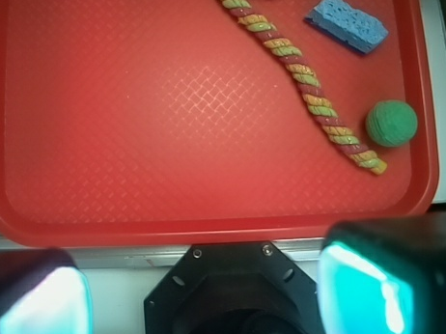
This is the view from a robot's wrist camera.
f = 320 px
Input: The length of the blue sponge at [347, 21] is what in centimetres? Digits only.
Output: 6.8
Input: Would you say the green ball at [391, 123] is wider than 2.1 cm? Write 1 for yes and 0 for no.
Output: 1
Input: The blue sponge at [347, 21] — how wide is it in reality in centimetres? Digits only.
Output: 3.2
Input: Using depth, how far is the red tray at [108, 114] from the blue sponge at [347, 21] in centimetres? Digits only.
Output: 23.5
